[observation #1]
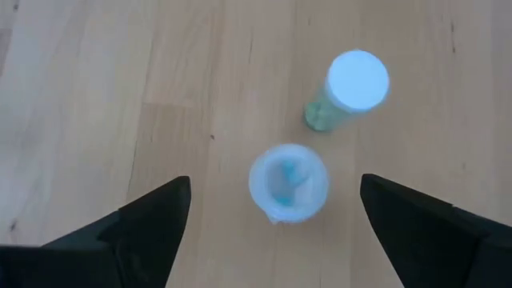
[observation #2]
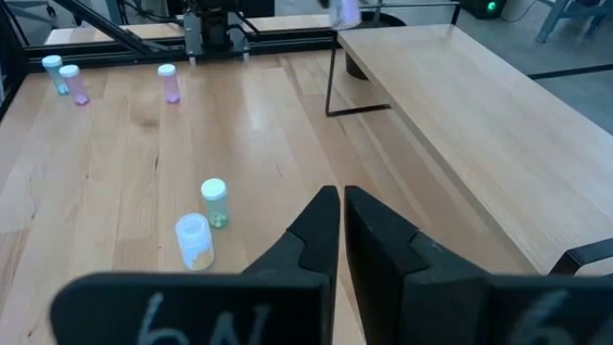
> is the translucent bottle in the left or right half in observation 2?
left
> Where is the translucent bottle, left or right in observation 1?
right
